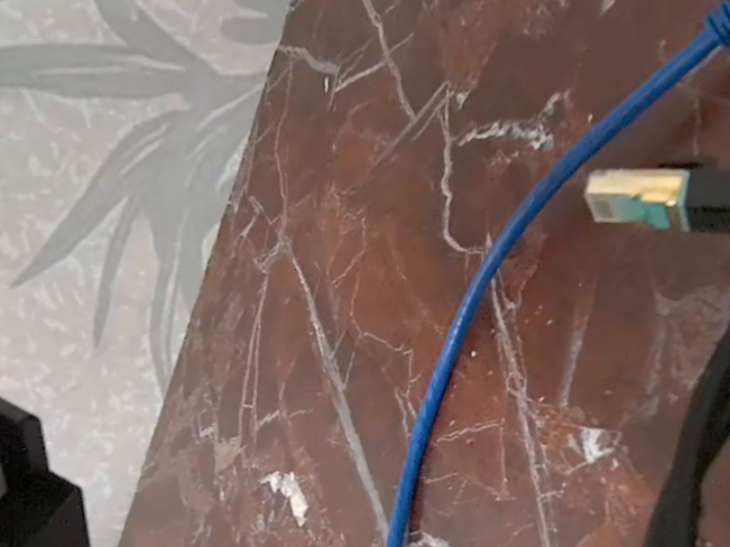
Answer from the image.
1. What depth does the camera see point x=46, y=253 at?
56.5 centimeters
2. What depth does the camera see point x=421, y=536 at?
27.3 centimeters
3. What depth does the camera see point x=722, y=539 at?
17.7 centimeters
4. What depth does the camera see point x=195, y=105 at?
57.6 centimeters
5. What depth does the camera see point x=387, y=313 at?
33.1 centimeters
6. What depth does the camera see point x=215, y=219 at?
60.4 centimeters
